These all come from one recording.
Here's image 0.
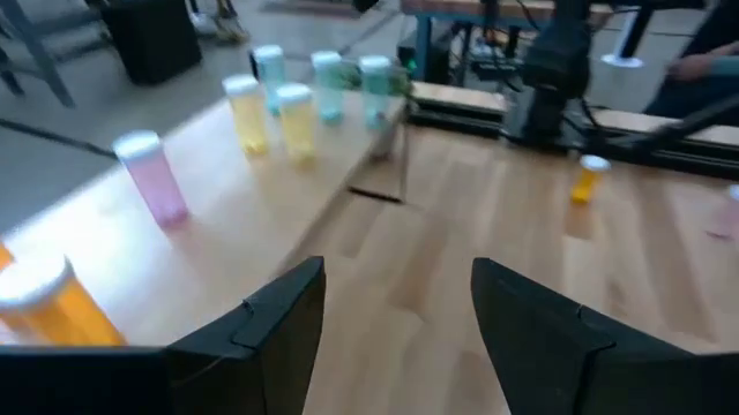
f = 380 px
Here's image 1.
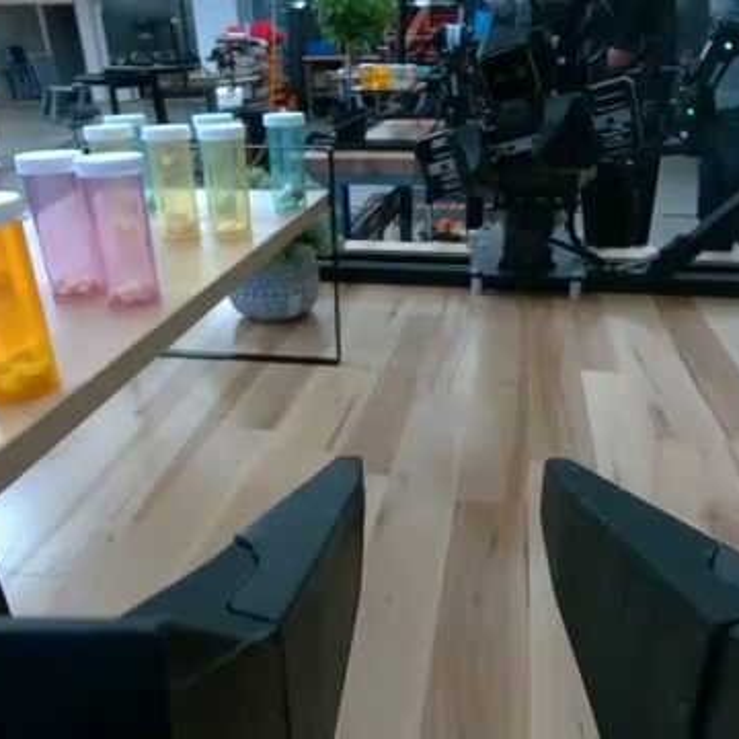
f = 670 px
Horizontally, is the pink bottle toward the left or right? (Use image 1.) left
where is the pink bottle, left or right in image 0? left
